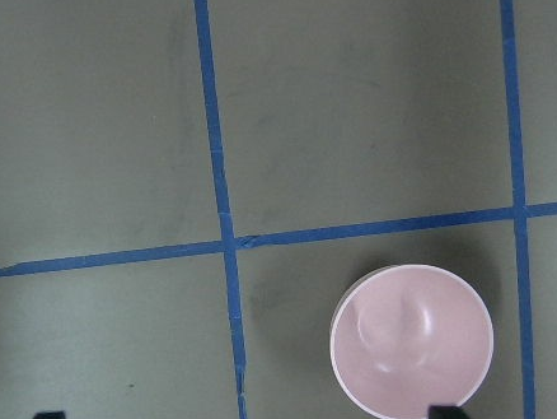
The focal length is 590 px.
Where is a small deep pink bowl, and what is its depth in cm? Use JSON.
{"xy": [410, 331], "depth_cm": 47.9}
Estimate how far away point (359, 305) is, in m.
0.476
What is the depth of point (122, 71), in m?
0.462
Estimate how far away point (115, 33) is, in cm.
45.9
